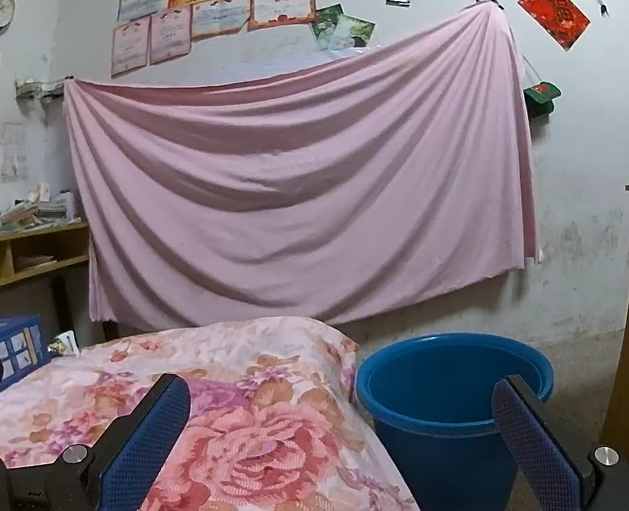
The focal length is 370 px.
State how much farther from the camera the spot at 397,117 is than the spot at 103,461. 45.7 inches
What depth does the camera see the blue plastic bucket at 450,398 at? 21.1 inches
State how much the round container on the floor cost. Can't tell from a photo.
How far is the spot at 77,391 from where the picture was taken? 12.9 inches
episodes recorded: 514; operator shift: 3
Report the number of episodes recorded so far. 514 episodes have been recorded so far.
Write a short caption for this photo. Bedroom with a draped pink cloth and blue bucket
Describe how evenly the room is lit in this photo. The room has soft, fairly even indoor light, with some dimmer areas near the floor and under the furniture.
